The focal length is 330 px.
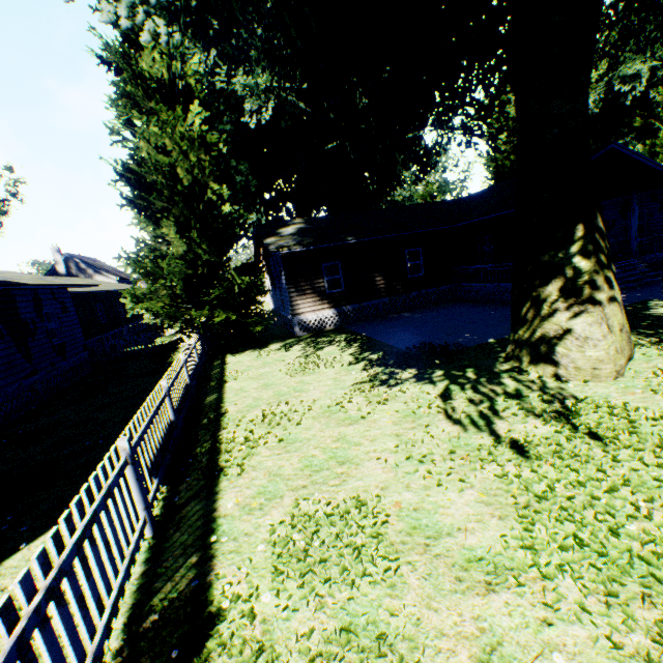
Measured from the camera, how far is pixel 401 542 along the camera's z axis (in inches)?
155

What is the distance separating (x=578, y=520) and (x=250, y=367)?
11.2 m

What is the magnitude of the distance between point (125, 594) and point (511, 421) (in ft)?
20.7

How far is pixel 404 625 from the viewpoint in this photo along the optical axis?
301 centimetres

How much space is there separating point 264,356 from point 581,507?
1207 centimetres

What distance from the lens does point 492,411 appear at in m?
6.47

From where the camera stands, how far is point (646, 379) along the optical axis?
664 centimetres

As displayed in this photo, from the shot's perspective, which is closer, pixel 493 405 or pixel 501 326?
pixel 493 405

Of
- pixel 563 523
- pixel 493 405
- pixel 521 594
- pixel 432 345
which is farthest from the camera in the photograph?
pixel 432 345

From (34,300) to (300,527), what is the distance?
16138 mm

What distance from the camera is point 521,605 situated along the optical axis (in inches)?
120

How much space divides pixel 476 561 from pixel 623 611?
119cm

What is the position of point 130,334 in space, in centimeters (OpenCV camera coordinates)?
(-2118, 27, 3484)

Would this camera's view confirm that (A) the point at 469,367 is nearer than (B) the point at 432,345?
Yes

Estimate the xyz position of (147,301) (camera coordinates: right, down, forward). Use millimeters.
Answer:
(-8156, -1309, 14703)

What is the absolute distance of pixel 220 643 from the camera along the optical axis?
313 centimetres

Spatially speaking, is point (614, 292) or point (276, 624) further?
point (614, 292)

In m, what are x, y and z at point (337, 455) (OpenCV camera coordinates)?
(0.10, 2.24, 5.99)

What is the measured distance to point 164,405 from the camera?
7.11 meters

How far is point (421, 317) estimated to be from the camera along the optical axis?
17203mm

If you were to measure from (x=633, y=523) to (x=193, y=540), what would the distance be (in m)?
5.36

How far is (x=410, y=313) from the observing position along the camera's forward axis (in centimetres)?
1891

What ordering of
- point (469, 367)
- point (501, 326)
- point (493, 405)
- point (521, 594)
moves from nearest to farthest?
point (521, 594), point (493, 405), point (469, 367), point (501, 326)
